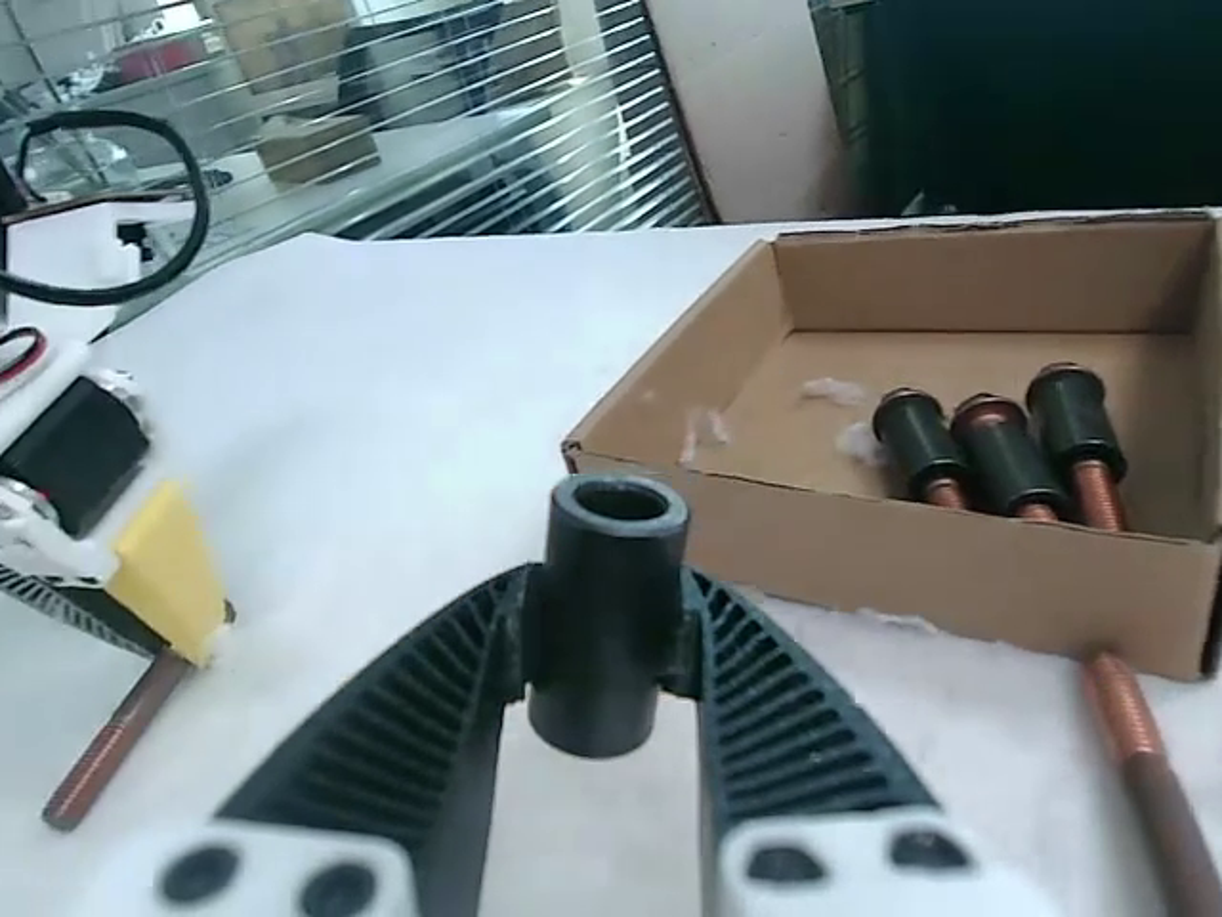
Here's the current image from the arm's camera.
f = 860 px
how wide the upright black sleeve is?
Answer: About 2.2 cm.
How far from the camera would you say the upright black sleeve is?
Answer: About 11.3 cm.
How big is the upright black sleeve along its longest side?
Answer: About 4.2 cm.
